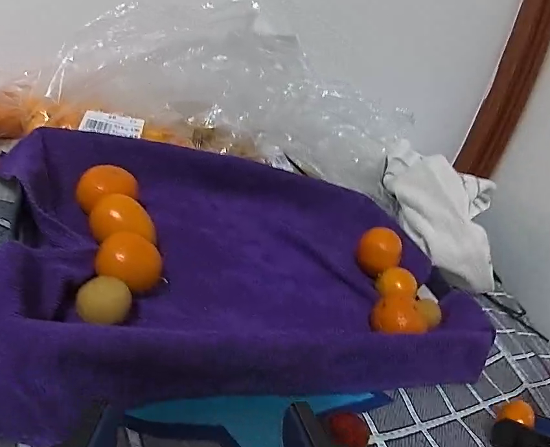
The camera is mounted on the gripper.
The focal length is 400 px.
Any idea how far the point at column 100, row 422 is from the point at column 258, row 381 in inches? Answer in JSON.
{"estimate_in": 4}
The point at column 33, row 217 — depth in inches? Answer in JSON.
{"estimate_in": 7}
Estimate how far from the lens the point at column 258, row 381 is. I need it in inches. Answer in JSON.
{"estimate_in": 6}
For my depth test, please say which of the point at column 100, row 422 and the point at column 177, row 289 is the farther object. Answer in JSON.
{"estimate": "point at column 177, row 289"}
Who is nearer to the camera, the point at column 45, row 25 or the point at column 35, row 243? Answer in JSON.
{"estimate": "point at column 35, row 243"}
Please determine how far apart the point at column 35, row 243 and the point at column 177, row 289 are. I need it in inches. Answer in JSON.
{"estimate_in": 3}
